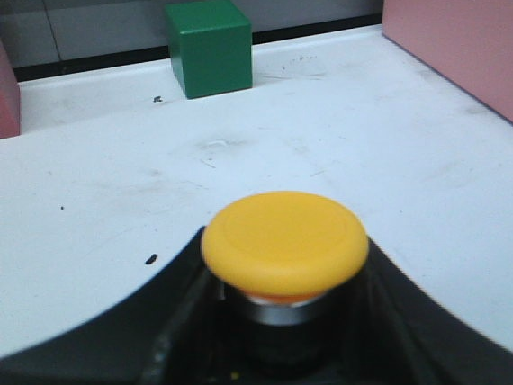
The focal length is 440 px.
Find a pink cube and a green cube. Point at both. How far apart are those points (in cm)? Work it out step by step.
Pink cube: pixel (490, 26), depth ≈ 27.9 cm
Green cube: pixel (209, 32), depth ≈ 28.4 cm
Offset in the image plane ≈ 17.8 cm
Depth offset = 28.4 - 27.9 = 0.5 cm
Distance = √(offset in the image plane² + depth offset²) = √(17.8² + 0.5²) = 17.8 cm
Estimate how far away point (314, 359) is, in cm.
10.2
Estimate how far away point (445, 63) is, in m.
0.33
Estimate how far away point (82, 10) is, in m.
0.31
